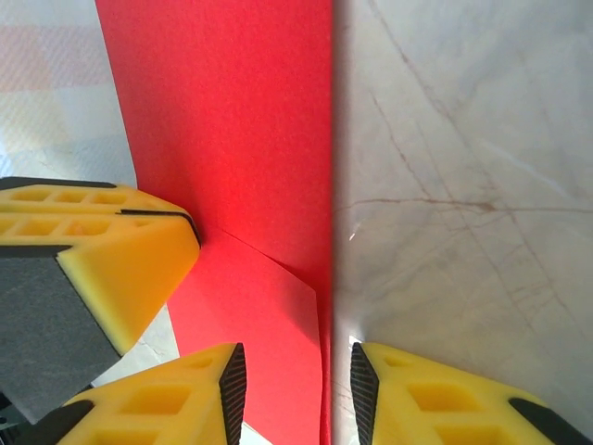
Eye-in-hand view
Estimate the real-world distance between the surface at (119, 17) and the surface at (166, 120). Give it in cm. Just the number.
3.4
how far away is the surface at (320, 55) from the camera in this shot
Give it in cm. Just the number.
7.1
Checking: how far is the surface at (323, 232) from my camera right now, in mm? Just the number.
87
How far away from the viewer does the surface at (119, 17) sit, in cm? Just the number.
11.1
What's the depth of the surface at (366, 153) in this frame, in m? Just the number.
0.073
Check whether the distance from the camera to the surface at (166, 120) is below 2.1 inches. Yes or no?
No
